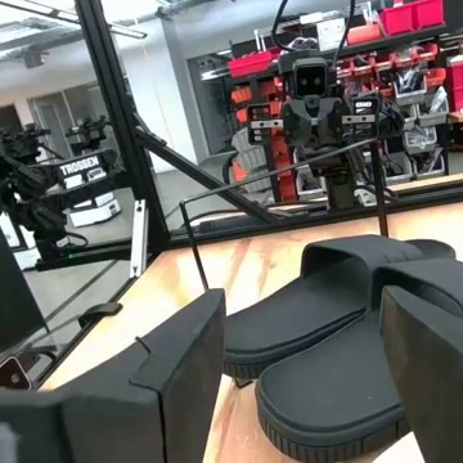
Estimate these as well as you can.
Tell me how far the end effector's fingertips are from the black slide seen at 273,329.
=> 0.214 meters
